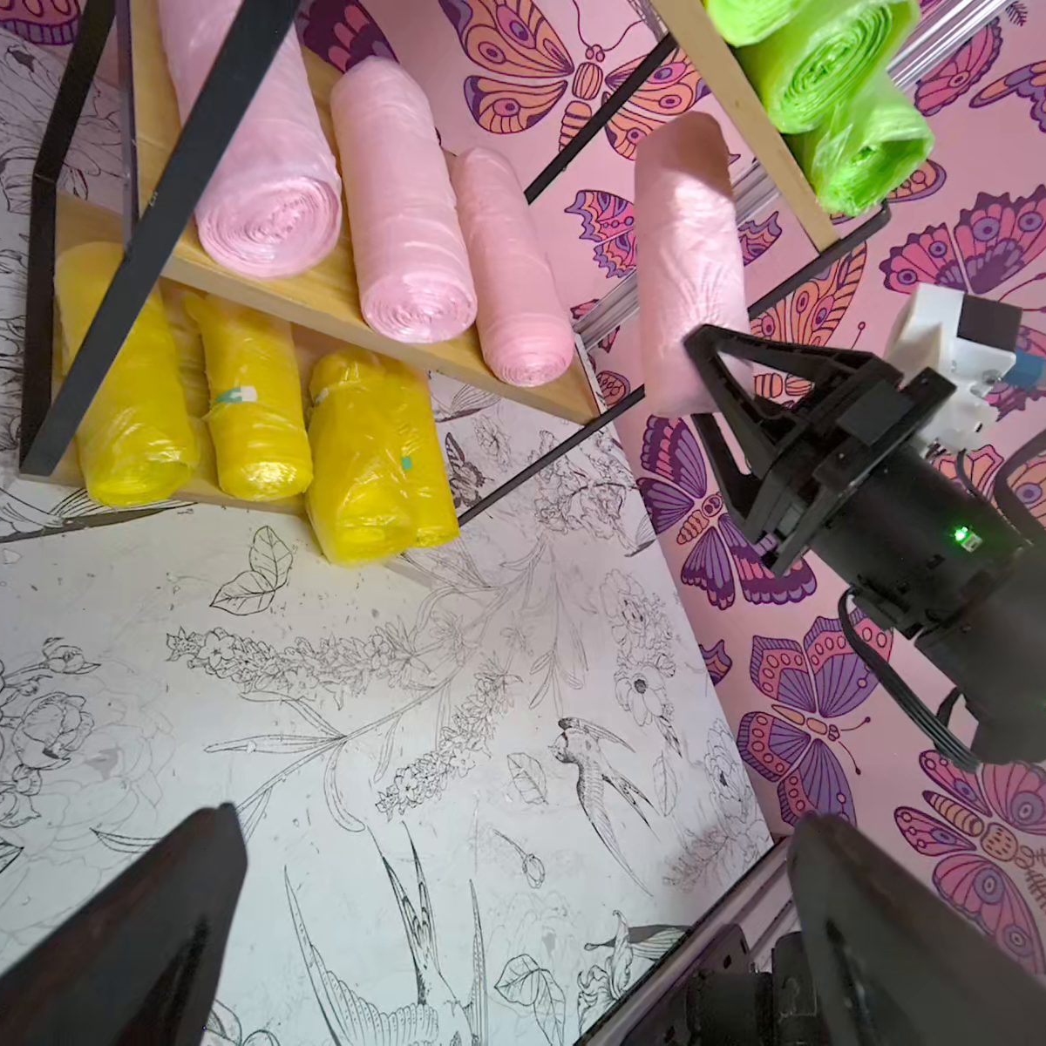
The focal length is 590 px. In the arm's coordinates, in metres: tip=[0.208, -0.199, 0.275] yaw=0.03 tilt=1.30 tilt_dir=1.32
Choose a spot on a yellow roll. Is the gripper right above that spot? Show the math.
Yellow roll: at (255, 419)
Spot straight below the gripper: (65, 972)
Offset right in the image ≈ -0.024 m, after correcting for the viewing angle (in raw pixels, the point is right of the landing spot)
Offset up in the image ≈ 0.251 m
Image right, in the arm's axes = (cos(yaw), sin(yaw)) = (cos(0.03), sin(0.03)) = (1.000, 0.030)
Image up, in the arm's axes = (-sin(yaw), cos(yaw)) = (-0.030, 1.000)
Move = offset right × image right + offset up × image up = -0.024 × (1.000, 0.030) + 0.251 × (-0.030, 1.000) = (-0.032, 0.250) m
Target = tip + move = (0.208, -0.199) + (-0.032, 0.250) = (0.176, 0.051) m
Distance to move = √((-0.032)² + 0.250²) = 0.252 m
Lined up (within 0.02 m)? 0.252 ≥ 0.02, so no
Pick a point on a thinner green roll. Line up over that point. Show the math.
Thinner green roll: at (866, 150)
Spot straight below the gripper: (65, 972)
Offset right in the image ≈ 0.126 m
Offset up in the image ≈ 0.292 m
Image right, in the arm's axes = (cos(yaw), sin(yaw)) = (cos(0.03), sin(0.03)) = (1.000, 0.030)
Image up, in the arm's axes = (-sin(yaw), cos(yaw)) = (-0.030, 1.000)
Move = offset right × image right + offset up × image up = 0.126 × (1.000, 0.030) + 0.292 × (-0.030, 1.000) = (0.117, 0.296) m
Target = tip + move = (0.208, -0.199) + (0.117, 0.296) = (0.325, 0.097) m
Distance to move = √(0.117² + 0.296²) = 0.318 m
Lined up before the move (within 0.02 m)? 0.318 ≥ 0.02, so no
